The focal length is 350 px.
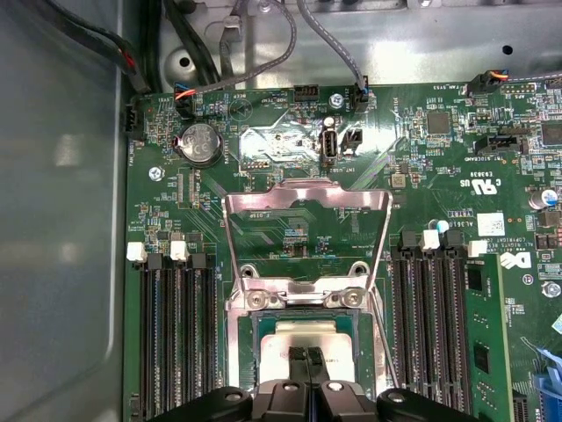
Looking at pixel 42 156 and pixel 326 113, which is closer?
pixel 42 156

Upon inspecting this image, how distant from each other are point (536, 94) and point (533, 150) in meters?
0.030

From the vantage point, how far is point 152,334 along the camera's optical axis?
170 mm

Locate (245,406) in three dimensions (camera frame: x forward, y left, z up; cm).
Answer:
(9.3, 0.9, -5.1)

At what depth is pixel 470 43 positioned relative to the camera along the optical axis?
19.6 cm

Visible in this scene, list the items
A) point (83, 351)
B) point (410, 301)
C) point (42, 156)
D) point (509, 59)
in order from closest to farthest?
point (42, 156), point (83, 351), point (410, 301), point (509, 59)

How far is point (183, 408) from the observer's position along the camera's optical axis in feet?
0.288

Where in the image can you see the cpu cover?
(307,190)

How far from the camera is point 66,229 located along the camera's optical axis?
0.136 metres

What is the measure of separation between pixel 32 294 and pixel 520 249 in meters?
0.210

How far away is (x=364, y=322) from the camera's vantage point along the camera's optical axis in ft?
0.547

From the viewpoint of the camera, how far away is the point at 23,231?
114 millimetres

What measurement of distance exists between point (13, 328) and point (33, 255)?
0.024 metres

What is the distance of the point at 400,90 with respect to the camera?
181 mm

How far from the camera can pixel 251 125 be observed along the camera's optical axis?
18.1cm

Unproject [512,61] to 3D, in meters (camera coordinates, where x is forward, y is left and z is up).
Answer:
(0.194, -0.131, 0.087)

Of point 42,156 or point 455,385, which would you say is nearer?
point 42,156
